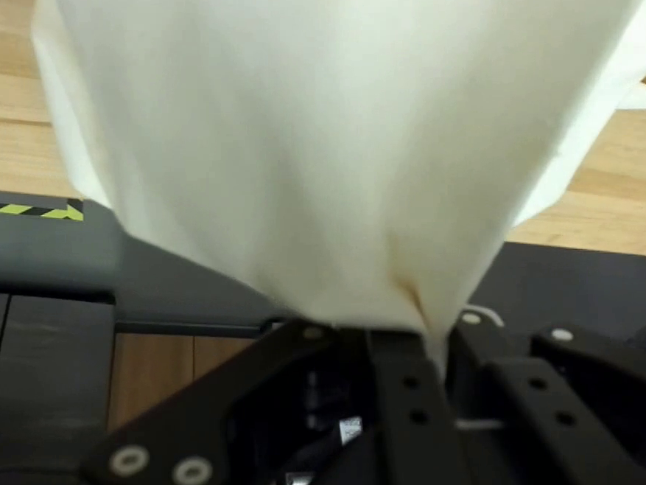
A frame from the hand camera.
Query: Checking: how far is pixel <191, 290> from my camera right now? Roughly is fine.
Result: 8 feet
Query: Range to pixel <202, 334>? Roughly is fine.
Result: 9 feet
Query: Is pixel <432, 368> nearer than 0.6 feet to the camera or not?
Result: yep
Query: Work out how far pixel <26, 262> is from pixel <174, 308>. Roughly is fine.
Result: 2 feet
